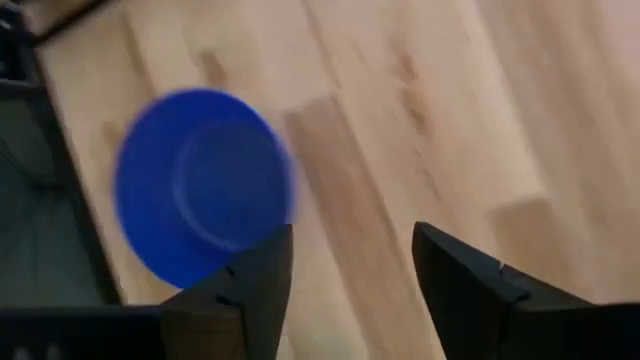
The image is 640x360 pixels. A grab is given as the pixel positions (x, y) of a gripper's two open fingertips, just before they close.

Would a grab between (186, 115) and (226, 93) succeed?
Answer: No

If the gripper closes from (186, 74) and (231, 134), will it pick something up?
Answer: No

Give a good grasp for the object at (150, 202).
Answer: [[203, 79], [209, 130]]

